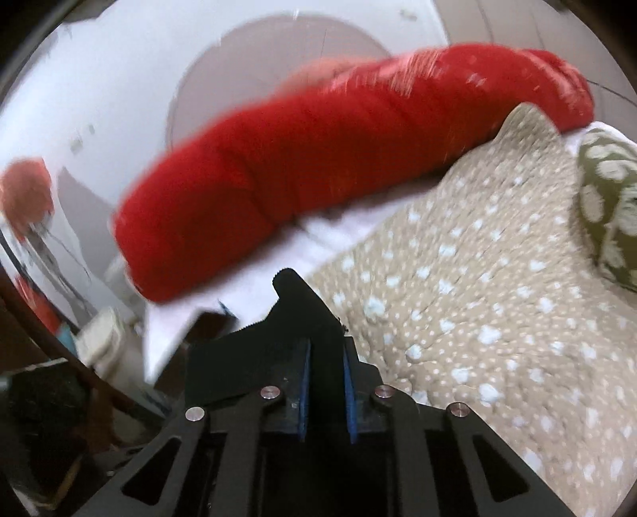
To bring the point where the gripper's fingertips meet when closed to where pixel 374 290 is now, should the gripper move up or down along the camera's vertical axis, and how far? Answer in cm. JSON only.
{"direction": "up", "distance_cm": 2.9}

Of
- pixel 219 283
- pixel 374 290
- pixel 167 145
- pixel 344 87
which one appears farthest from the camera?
pixel 167 145

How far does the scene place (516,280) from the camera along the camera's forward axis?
0.513 feet

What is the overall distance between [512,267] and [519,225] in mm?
69

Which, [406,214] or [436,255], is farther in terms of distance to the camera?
[406,214]

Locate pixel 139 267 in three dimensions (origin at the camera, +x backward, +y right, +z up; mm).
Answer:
(-247, -225, 18)

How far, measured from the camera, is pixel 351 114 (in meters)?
0.221

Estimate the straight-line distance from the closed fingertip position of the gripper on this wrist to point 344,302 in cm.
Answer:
7.8

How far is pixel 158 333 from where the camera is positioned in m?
0.271

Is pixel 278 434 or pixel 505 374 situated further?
pixel 505 374

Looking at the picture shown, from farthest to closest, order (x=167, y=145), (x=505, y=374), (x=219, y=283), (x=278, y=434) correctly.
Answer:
(x=167, y=145) → (x=219, y=283) → (x=505, y=374) → (x=278, y=434)

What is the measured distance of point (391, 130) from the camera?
230 mm

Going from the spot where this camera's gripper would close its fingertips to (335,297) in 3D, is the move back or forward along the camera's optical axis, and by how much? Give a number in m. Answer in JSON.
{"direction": "forward", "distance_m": 0.081}

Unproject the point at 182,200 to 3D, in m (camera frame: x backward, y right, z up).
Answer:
(-0.228, -0.151, 0.089)

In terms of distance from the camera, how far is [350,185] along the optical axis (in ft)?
0.917

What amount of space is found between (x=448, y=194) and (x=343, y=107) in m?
0.156

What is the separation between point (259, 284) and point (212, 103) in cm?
107.3

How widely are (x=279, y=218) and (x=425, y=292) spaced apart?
0.641 feet

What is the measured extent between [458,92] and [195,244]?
38.4cm

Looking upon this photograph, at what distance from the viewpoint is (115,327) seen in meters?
0.648

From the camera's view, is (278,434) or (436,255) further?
(436,255)

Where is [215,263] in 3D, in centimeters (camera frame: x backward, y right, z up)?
(-29.5, -13.5, 2.4)

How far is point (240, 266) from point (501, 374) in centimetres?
31.4

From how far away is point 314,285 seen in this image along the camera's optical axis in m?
0.227

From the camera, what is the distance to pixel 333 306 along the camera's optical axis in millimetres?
205

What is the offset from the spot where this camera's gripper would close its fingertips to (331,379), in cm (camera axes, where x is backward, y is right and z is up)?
(2.7, 0.4, -0.6)

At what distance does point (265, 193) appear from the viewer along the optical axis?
257 millimetres
